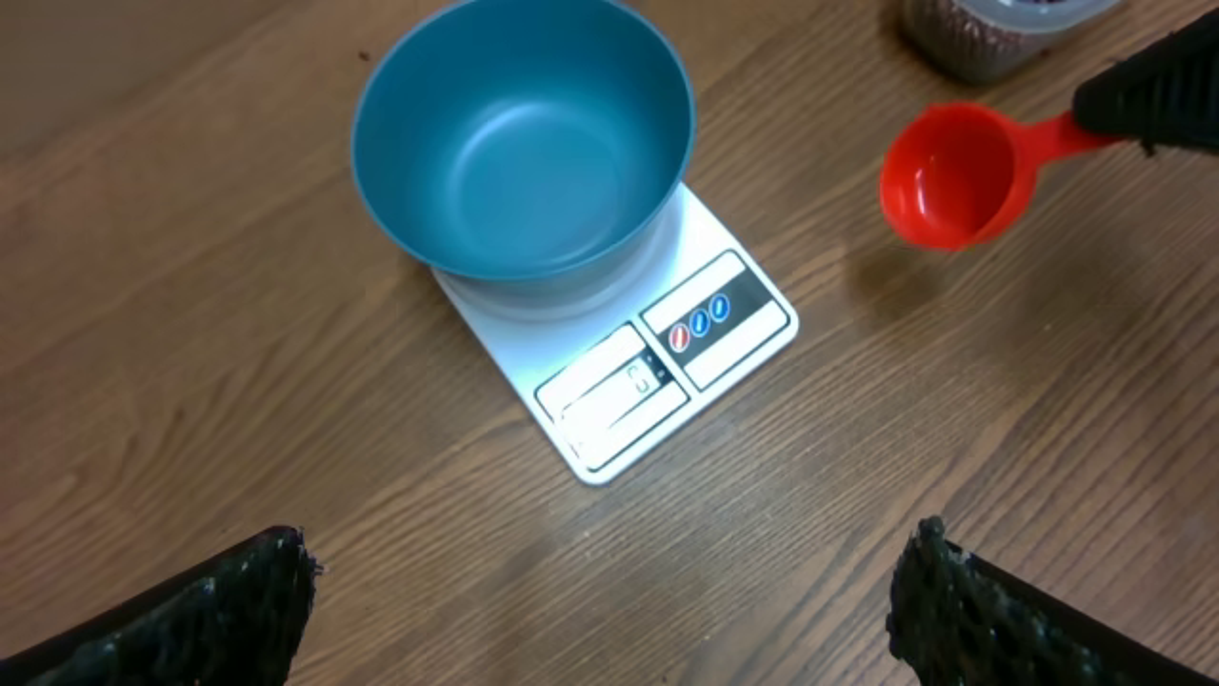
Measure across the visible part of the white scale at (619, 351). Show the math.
True span ≈ 15.1 cm
Edges: (513, 384), (727, 231)
Span in pixels = √((727 - 513)² + (384 - 231)²) = 263 px
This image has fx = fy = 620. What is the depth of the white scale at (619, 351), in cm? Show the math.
Depth = focal length × true span / span in pixels = 620 × 15.1 / 263 = 35.6 cm
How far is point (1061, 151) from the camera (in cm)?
23.9
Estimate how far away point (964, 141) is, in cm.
27.3
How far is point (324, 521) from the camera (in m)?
0.345
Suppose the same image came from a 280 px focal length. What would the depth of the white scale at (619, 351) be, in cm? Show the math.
Depth = focal length × true span / span in pixels = 280 × 15.1 / 263 = 16.1 cm
